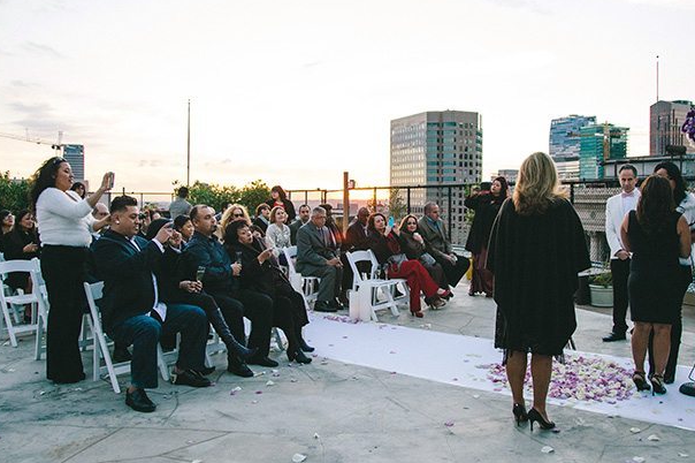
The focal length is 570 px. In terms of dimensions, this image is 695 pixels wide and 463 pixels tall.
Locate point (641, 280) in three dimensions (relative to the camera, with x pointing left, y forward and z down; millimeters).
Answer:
(-2345, 4552, 389)

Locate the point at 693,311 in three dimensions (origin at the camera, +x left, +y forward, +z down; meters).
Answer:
(-4.77, 7.88, 1.10)

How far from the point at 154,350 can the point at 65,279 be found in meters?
1.13

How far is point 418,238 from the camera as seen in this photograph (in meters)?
8.71

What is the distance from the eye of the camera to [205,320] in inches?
197

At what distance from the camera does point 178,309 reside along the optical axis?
498 cm

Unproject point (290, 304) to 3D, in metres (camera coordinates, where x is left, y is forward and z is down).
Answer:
(0.57, 5.76, 0.73)

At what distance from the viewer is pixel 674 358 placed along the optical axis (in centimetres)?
493

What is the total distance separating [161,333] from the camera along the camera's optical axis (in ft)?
16.3

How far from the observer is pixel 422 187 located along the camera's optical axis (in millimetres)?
11807

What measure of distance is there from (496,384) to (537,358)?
117 centimetres

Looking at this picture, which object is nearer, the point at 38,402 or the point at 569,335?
the point at 569,335

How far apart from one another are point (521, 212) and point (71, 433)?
3347mm

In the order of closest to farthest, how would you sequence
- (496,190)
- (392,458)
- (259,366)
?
(392,458), (259,366), (496,190)

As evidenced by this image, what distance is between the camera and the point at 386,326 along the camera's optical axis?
7.34 m

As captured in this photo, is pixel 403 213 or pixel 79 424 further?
pixel 403 213

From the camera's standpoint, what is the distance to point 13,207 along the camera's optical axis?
68.7ft

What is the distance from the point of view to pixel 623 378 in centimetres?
503

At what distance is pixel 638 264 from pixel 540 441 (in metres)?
1.80

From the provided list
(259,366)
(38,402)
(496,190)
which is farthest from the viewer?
(496,190)

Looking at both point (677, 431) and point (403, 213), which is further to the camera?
point (403, 213)

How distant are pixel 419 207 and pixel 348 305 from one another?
592cm

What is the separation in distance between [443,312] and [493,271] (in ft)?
13.9
